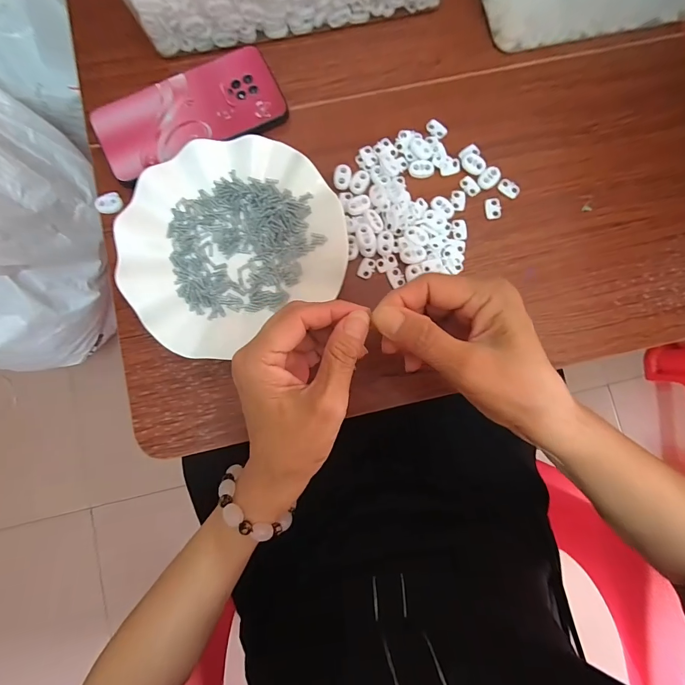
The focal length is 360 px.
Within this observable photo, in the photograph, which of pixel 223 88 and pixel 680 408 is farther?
pixel 680 408

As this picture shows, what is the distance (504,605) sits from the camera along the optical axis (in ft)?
1.15

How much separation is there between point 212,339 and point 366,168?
206 millimetres

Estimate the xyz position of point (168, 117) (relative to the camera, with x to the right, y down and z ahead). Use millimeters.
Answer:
(-157, -202, 328)

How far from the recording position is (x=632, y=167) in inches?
13.57

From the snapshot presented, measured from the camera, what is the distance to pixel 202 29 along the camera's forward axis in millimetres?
326

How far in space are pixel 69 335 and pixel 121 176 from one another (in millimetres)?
416

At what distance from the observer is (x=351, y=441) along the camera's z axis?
16.35 inches

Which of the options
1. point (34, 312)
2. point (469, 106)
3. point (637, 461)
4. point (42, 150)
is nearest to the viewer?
point (637, 461)

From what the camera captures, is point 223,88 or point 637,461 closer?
point 637,461

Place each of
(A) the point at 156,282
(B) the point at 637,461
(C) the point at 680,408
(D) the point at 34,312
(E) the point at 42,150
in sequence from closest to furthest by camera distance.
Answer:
(B) the point at 637,461, (A) the point at 156,282, (E) the point at 42,150, (D) the point at 34,312, (C) the point at 680,408

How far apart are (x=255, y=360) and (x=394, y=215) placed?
0.19 meters

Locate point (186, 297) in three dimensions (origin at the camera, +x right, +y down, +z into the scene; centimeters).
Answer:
(-13.1, -3.8, 30.7)

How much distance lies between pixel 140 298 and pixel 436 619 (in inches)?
15.76

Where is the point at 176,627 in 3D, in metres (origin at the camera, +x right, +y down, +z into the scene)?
(-0.106, 0.182, 0.233)

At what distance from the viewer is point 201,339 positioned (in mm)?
298

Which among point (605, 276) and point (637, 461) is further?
point (605, 276)

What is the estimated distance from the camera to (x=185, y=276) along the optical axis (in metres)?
0.31

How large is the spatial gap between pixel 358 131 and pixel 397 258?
12.7 centimetres

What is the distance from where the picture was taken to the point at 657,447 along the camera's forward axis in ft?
2.70

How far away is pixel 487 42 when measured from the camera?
352 millimetres

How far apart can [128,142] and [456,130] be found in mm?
299

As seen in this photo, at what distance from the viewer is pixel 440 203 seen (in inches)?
12.93
